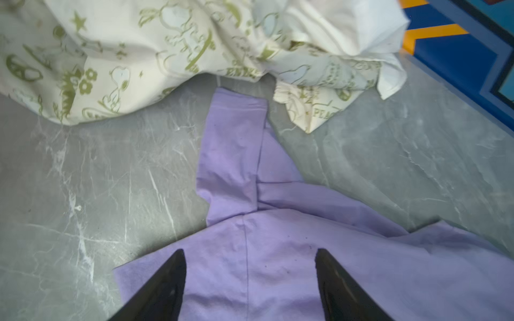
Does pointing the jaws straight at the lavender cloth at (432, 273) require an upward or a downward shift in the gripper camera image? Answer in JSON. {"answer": "down"}
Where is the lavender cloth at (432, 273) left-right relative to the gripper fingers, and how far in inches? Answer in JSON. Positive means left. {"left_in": -9.1}
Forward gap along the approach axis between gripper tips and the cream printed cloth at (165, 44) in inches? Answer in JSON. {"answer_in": 5.1}
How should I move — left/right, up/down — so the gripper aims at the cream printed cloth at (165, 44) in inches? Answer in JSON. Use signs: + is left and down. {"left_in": 3.0, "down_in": -3.9}
